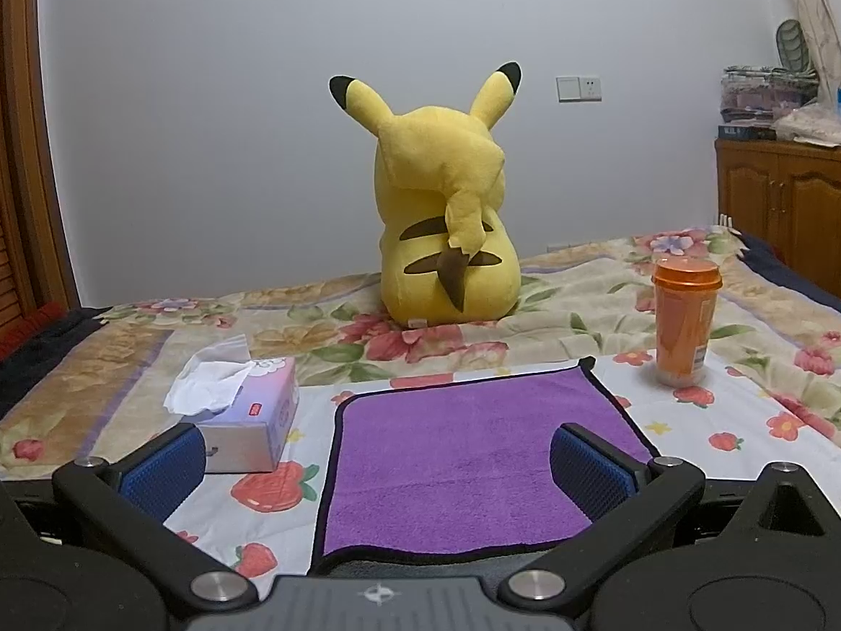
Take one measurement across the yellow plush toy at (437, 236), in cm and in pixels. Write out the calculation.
Real size ≈ 35.1 cm
Edge pixels: (427, 107), (444, 323)
Size in the image = √((444 - 427)² + (323 - 107)²) = 217 px
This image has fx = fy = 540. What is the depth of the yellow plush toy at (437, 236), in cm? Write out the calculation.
Distance = focal length × real size / size in the image = 540 × 35.1 / 217 = 87.3 cm
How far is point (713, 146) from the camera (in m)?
1.765
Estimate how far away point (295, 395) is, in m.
0.607
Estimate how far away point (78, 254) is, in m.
1.856
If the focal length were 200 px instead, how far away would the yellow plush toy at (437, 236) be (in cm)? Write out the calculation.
Distance = focal length × real size / size in the image = 200 × 35.1 / 217 = 32.4 cm
